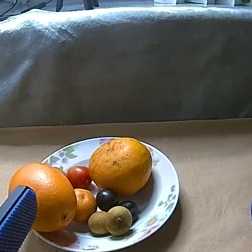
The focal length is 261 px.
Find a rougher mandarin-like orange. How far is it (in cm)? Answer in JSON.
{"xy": [122, 164], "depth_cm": 27.4}
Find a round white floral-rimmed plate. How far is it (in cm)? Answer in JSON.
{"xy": [165, 187], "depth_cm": 28.8}
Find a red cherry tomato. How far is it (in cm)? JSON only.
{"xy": [79, 175], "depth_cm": 30.8}
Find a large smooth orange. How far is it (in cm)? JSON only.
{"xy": [45, 195], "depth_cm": 21.0}
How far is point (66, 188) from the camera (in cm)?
22.8
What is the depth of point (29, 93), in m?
0.377
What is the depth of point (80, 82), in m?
0.377
